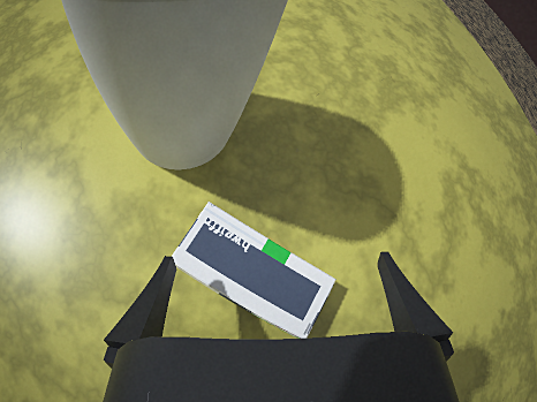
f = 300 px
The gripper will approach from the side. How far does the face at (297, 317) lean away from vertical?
90°.
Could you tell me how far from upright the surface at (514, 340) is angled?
90°.
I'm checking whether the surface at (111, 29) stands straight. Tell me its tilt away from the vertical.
1°.
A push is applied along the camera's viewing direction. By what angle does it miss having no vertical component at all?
67°.
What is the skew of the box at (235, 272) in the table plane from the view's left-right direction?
30°.
